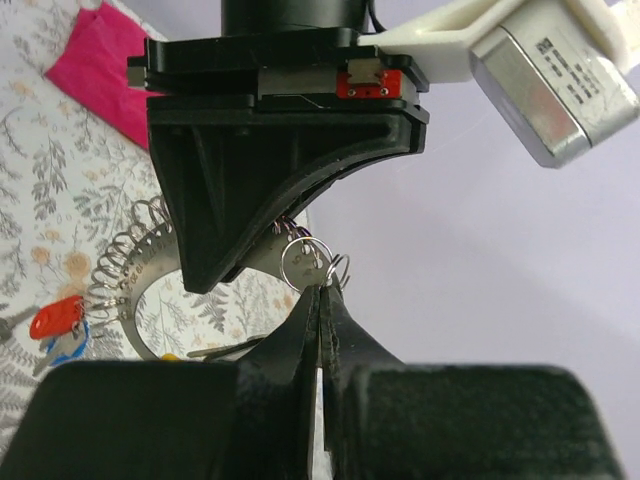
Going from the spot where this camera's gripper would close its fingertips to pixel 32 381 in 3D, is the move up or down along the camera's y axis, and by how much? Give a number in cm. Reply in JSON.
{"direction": "down", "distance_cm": 11.1}

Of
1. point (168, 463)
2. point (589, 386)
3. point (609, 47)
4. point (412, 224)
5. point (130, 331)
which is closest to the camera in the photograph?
point (168, 463)

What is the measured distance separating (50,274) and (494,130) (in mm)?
794

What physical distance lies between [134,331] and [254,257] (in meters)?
0.091

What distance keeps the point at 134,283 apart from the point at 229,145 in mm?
100

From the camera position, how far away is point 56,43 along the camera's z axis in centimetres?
49.9

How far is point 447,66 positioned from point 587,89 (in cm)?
4.0

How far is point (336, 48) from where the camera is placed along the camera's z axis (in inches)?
4.39

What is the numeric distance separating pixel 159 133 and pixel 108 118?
453 millimetres

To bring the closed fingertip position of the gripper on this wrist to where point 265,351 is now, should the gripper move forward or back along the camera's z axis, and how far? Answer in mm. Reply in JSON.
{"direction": "back", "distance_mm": 65}

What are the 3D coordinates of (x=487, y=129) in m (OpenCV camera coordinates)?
(0.340, -0.238, 0.806)

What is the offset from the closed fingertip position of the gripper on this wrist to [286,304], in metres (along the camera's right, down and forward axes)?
(-0.071, 0.098, 0.615)

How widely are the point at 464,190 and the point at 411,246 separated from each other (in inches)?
6.17

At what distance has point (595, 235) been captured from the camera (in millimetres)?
663

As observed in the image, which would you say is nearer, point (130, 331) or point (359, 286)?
point (130, 331)

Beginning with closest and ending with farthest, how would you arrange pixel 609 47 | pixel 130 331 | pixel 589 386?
1. pixel 609 47
2. pixel 130 331
3. pixel 589 386

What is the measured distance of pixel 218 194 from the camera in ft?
0.514

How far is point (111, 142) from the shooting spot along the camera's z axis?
1.731ft

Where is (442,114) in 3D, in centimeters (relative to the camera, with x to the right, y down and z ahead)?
(26.5, -29.0, 86.8)

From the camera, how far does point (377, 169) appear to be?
0.923 m

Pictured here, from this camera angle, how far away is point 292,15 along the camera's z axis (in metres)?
0.127

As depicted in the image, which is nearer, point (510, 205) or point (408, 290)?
point (510, 205)

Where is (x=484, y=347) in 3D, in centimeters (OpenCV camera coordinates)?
(29.2, 18.7, 70.6)

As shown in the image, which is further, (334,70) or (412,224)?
(412,224)

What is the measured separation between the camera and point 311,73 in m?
0.121

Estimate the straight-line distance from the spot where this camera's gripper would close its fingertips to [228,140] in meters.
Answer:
0.069

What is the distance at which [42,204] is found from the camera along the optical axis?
42.3cm
